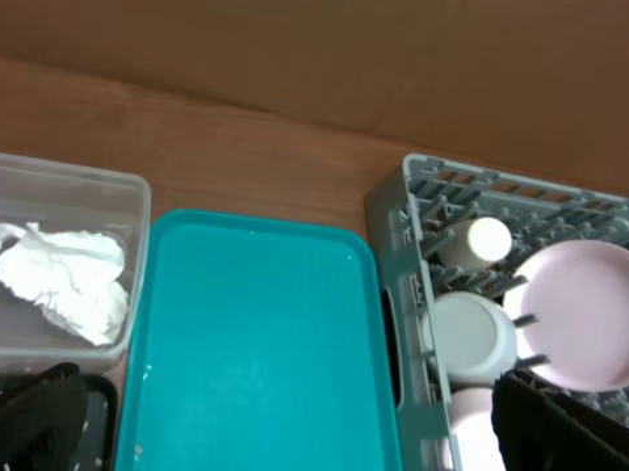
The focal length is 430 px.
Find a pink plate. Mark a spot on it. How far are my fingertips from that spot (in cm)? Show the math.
Where the fingertips would meet: pixel (290, 387), depth ~ 9.5 cm
Pink plate: pixel (595, 294), depth ~ 53.2 cm
Ahead = object depth - fingertip depth = 53.2 - 9.5 = 43.7 cm
Right of the fingertips ~ 38.0 cm
Down from the fingertips ~ 3.9 cm
Distance = sqrt(ahead**2 + right**2 + down**2) = sqrt(43.7**2 + 38.0**2 + 3.9**2) = 58.0 cm
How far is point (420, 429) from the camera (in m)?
0.469
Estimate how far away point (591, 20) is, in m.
0.537
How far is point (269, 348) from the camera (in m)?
0.505
